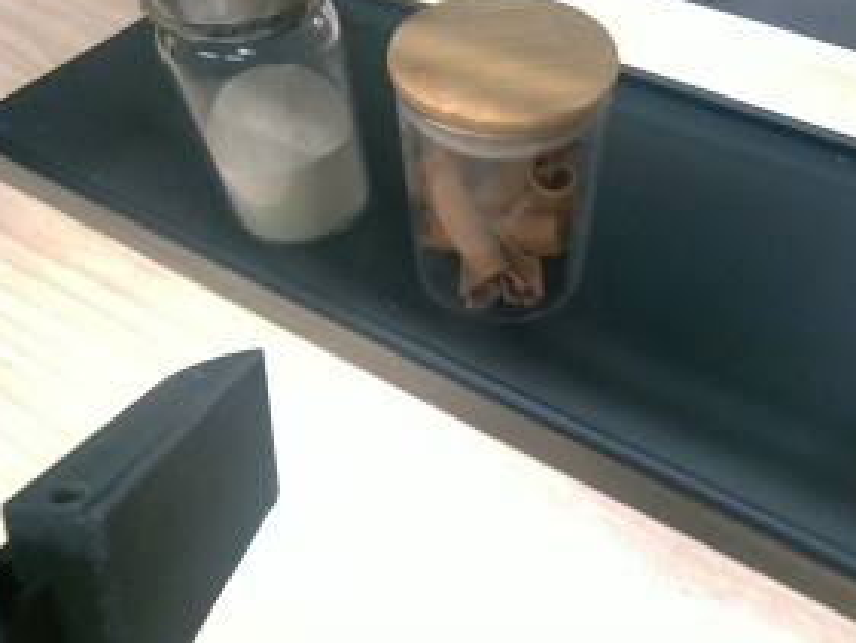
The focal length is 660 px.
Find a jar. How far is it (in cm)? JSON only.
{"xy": [501, 59], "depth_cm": 19.0}
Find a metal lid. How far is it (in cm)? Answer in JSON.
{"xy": [199, 1], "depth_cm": 18.5}
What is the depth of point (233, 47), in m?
0.196
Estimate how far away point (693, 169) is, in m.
0.296
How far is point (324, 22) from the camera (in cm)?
21.2
